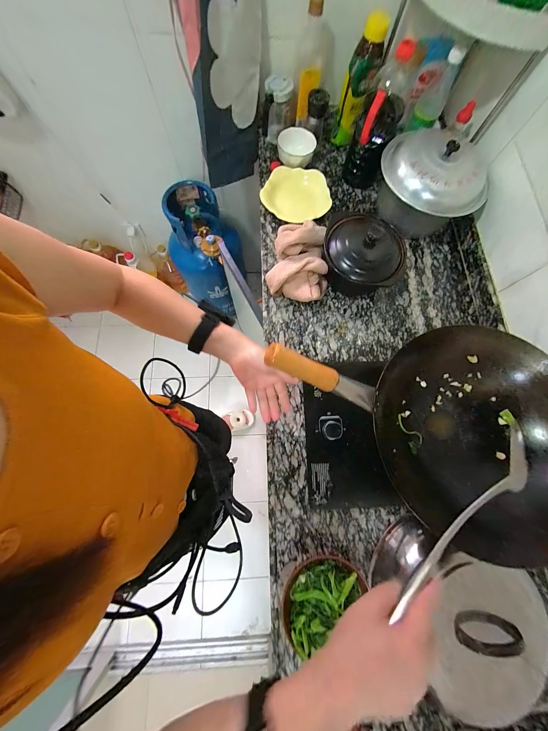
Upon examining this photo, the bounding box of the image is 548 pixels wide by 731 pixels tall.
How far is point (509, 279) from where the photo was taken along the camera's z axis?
573 mm

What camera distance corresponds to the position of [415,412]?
495 millimetres

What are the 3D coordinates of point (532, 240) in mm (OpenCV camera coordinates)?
(586, -284, 542)

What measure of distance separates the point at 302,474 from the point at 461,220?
31.48 inches

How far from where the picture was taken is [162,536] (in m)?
0.33

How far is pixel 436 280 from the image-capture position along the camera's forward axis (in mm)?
667

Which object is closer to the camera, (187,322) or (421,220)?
(187,322)

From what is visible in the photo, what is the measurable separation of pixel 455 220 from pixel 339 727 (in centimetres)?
95.8

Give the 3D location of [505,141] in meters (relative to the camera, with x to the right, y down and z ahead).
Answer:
(0.572, -0.552, 0.589)

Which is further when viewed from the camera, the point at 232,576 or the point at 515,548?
the point at 232,576

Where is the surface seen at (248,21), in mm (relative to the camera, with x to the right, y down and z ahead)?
(-61, -805, 560)

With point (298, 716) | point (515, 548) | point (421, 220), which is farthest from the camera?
point (421, 220)

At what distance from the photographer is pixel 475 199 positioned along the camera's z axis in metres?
0.58

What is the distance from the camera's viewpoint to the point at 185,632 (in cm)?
113.7

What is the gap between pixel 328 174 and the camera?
30.67 inches

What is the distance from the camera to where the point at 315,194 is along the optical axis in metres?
0.69

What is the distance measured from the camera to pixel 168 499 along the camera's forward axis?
1.047 ft

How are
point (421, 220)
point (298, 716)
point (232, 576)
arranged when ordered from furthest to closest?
point (232, 576)
point (421, 220)
point (298, 716)

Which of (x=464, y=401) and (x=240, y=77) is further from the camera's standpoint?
(x=240, y=77)

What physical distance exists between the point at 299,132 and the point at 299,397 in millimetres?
783

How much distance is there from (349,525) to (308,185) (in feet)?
2.92

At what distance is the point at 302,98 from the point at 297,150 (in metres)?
0.16

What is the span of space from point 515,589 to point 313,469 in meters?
0.38
